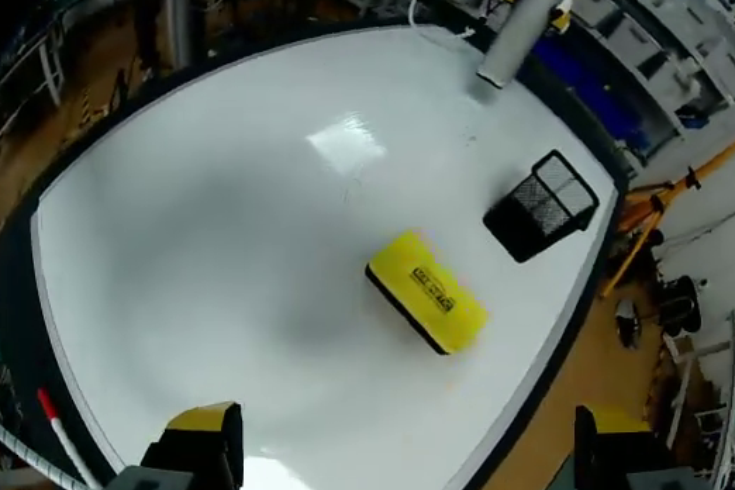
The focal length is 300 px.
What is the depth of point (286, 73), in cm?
31.7
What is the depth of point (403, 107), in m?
0.358
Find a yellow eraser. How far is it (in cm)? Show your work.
Position in the image: (421, 287)
Edge pixels: (386, 247), (471, 343)
Span in the image = √((471 - 386)² + (343 - 247)²) = 128 px
Real span ≈ 10.9 cm
Depth = focal length × real span / span in the image = 300 × 10.9 / 128 = 25.5 cm
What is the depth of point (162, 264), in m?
0.199
